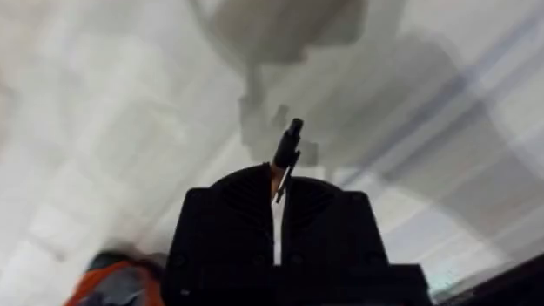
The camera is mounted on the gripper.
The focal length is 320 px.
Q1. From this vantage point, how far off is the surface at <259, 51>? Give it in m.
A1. Roughly 0.199 meters from the viewpoint.

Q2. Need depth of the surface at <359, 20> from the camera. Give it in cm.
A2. The depth is 18.3 centimeters.

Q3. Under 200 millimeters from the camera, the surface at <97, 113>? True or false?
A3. False

